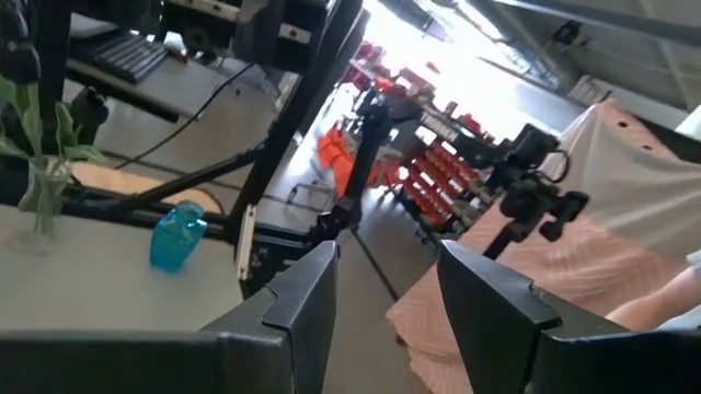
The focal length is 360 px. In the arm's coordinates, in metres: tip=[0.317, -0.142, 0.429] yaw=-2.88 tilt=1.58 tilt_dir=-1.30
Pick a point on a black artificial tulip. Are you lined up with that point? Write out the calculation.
Black artificial tulip: at (20, 67)
Going straight down, the gripper lands: below the image
Offset right in the image ≈ -0.323 m
Offset up in the image ≈ 0.271 m
Image right, in the arm's axes = (cos(yaw), sin(yaw)) = (cos(-2.88), sin(-2.88)) = (-0.966, -0.259)
Image up, in the arm's axes = (-sin(yaw), cos(yaw)) = (0.259, -0.966)
Move = offset right × image right + offset up × image up = -0.323 × (-0.966, -0.259) + 0.271 × (0.259, -0.966) = (0.382, -0.178) m
New position = tip + move = (0.317, -0.142) + (0.382, -0.178) = (0.699, -0.320) m
Distance to move = √(0.382² + (-0.178)²) = 0.421 m
Lined up (within 0.02 m)? 0.421 ≥ 0.02, so no
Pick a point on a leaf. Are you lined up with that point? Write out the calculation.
Leaf: at (89, 152)
Going straight down, the gripper lands: below the image
Offset right in the image ≈ -0.260 m
Offset up in the image ≈ 0.306 m
Image right, in the arm's axes = (cos(yaw), sin(yaw)) = (cos(-2.88), sin(-2.88)) = (-0.966, -0.259)
Image up, in the arm's axes = (-sin(yaw), cos(yaw)) = (0.259, -0.966)
Move = offset right × image right + offset up × image up = -0.260 × (-0.966, -0.259) + 0.306 × (0.259, -0.966) = (0.330, -0.228) m
New position = tip + move = (0.317, -0.142) + (0.330, -0.228) = (0.647, -0.370) m
Distance to move = √(0.330² + (-0.228)²) = 0.401 m
Lined up (within 0.02 m)? 0.401 ≥ 0.02, so no
